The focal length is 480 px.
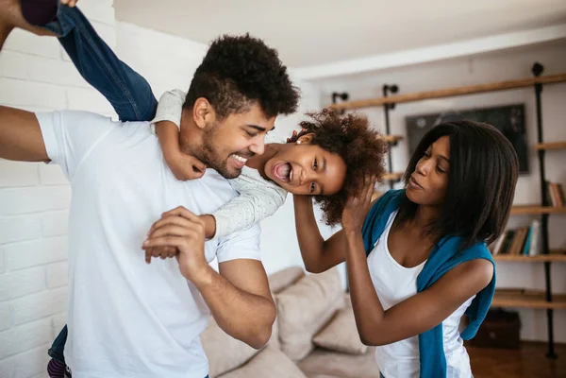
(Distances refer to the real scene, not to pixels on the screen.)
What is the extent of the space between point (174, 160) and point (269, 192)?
1.12 ft

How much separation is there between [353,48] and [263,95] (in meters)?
3.24

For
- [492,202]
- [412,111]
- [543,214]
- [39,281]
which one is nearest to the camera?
[492,202]

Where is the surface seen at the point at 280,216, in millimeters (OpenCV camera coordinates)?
(-23, 266, 4586)

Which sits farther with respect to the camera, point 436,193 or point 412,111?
point 412,111

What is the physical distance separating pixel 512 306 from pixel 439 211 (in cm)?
374

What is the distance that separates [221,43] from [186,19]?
196 cm

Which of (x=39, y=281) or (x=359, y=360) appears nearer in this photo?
(x=39, y=281)

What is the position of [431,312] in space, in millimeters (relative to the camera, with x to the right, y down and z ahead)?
(430, 356, 1392)

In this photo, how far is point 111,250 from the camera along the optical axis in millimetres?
1110

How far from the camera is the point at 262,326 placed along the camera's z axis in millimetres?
1153

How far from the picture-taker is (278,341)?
3.48m

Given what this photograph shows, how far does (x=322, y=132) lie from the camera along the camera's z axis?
5.19ft

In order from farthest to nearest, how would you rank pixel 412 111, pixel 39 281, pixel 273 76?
pixel 412 111
pixel 39 281
pixel 273 76

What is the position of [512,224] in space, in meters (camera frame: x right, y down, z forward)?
(2.34, 0.36, 4.90)

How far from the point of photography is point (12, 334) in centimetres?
183

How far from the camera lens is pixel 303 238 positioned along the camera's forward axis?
5.56ft

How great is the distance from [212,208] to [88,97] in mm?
1233

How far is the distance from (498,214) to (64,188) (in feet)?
5.53

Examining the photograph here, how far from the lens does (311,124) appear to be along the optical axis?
1640 millimetres

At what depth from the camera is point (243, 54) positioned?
114cm

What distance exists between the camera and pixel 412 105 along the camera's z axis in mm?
5266

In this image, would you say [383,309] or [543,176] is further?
[543,176]
